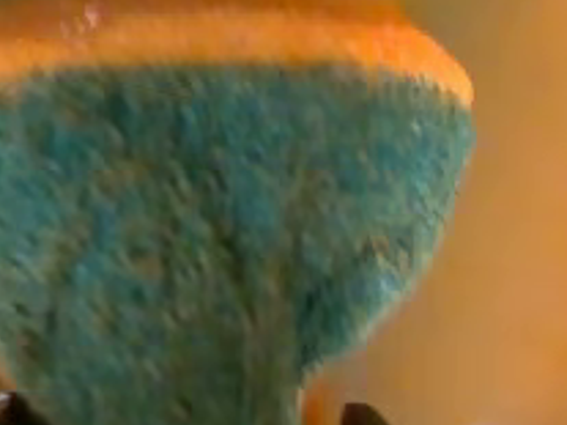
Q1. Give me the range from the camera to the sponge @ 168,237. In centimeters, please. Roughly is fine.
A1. approximately 8cm

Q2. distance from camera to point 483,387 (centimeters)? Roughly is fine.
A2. approximately 12cm

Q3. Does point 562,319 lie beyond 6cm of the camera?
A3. yes

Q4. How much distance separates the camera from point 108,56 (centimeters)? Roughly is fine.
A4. approximately 8cm

